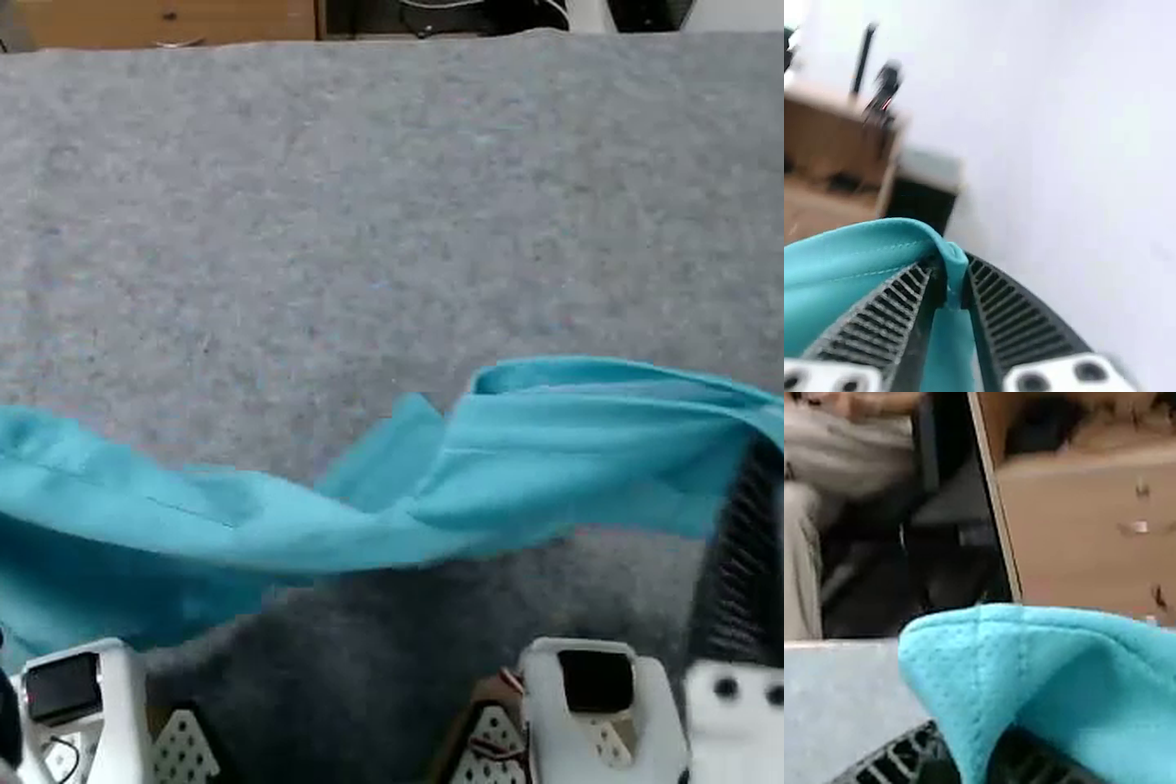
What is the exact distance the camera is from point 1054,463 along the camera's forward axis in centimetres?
142.7

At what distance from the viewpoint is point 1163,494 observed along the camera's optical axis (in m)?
1.351

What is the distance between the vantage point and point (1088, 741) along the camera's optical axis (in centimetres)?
13.0

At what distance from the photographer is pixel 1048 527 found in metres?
1.450

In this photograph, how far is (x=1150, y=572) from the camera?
4.743 feet

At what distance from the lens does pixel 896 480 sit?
1884 millimetres

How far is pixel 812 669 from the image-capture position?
77.0 cm

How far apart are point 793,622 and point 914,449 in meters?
0.482

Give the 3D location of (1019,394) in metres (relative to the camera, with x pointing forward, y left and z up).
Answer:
(1.555, -0.079, 0.382)

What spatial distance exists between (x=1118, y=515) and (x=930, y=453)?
22.11 inches

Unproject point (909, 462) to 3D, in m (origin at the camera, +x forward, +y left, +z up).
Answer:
(1.857, 0.166, 0.297)

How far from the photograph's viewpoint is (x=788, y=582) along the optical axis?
1.781 metres

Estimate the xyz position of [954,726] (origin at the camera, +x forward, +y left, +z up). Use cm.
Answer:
(12.2, 0.4, -2.2)

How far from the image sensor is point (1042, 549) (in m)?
1.483
